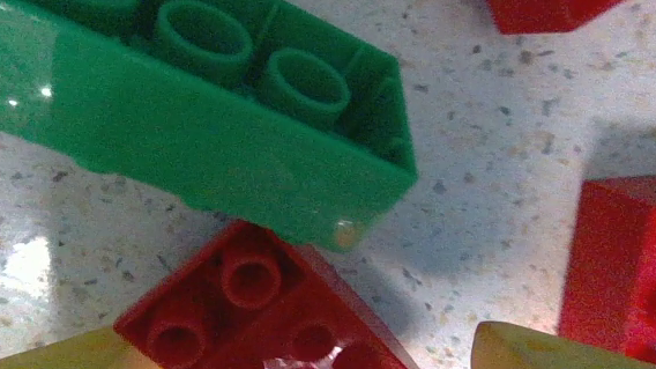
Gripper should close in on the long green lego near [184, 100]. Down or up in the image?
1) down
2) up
2
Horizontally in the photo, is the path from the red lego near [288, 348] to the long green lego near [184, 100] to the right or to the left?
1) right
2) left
2
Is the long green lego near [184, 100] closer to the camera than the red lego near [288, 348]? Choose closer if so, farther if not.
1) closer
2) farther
1
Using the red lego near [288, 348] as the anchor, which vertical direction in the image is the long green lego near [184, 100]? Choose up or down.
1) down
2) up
2
